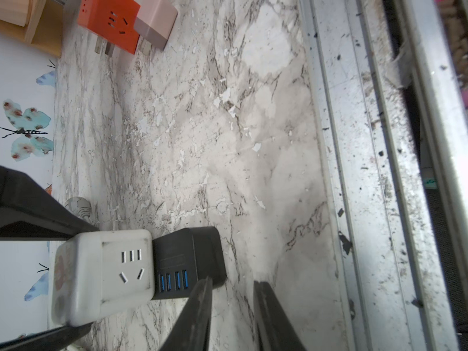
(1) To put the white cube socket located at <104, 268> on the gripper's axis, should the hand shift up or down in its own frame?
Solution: Down
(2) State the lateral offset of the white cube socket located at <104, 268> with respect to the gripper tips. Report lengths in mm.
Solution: Left: 92 mm
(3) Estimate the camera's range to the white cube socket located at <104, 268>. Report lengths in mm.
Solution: Roughly 143 mm
